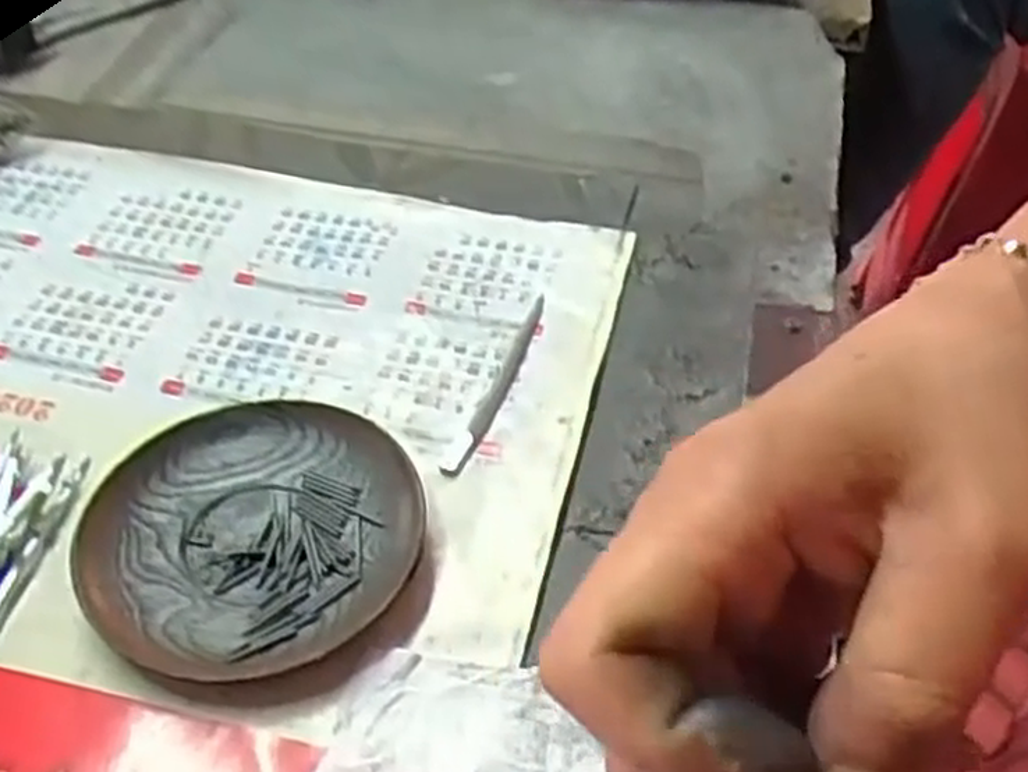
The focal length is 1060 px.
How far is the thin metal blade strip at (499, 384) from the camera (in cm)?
43.9
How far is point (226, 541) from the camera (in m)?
0.371
